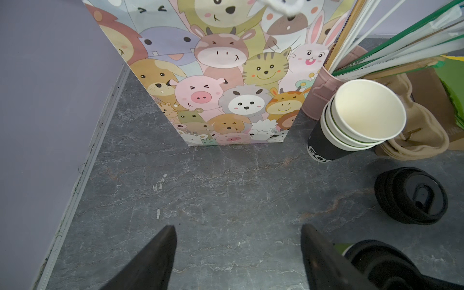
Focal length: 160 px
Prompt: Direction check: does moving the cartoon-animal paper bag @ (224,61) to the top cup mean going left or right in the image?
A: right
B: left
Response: A: right

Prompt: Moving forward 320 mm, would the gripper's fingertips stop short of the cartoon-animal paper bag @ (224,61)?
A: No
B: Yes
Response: A: No

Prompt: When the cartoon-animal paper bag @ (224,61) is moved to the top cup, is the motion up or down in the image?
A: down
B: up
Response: A: down

